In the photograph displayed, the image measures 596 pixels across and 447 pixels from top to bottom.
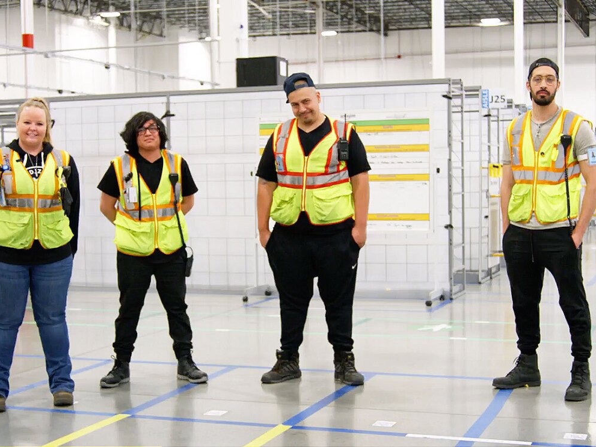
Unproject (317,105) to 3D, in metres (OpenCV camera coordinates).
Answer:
(0.11, -0.67, 5.02)

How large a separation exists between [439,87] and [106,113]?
392cm

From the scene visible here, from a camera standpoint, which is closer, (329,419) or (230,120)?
(329,419)

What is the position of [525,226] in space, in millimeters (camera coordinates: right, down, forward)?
(1227, 16, 4767)

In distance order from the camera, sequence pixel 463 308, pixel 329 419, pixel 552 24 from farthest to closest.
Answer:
pixel 552 24 > pixel 463 308 > pixel 329 419

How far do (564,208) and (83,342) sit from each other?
12.9ft

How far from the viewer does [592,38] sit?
29791mm

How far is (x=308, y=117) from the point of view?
16.3 feet

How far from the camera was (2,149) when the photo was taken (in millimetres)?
4585

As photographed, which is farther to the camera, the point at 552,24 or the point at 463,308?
the point at 552,24

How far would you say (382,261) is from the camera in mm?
9599

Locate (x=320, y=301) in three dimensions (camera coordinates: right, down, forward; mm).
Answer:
(240, 820, 9262)

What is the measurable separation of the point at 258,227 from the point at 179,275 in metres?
0.55

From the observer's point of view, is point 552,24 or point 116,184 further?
point 552,24

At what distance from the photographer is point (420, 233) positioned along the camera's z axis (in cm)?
895

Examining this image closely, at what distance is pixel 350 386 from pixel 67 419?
1635 mm

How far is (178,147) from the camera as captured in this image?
10.2m

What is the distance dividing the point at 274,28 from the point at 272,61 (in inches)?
849

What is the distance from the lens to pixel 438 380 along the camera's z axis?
17.5 feet

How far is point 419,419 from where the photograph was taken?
4.40m

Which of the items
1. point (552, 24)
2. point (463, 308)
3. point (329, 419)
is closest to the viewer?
point (329, 419)

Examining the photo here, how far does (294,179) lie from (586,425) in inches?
78.9

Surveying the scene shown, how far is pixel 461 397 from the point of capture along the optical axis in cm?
486
